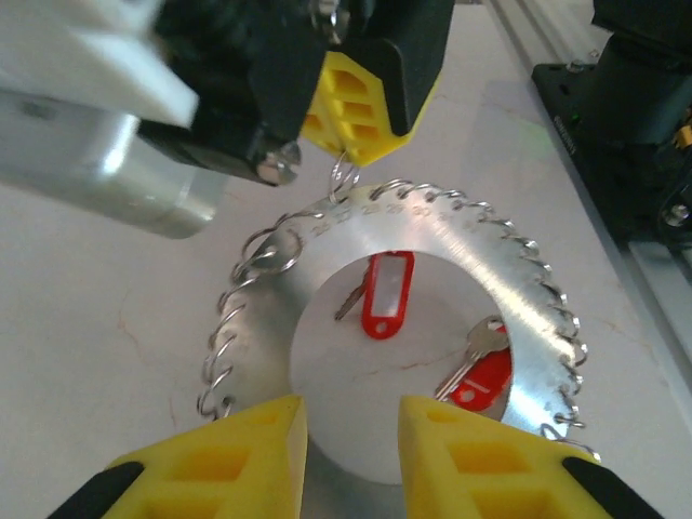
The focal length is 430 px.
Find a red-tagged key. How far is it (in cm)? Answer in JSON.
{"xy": [390, 270], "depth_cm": 19.0}
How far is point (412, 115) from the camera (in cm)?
11.8
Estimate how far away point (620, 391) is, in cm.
19.3
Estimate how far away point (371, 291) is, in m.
0.20
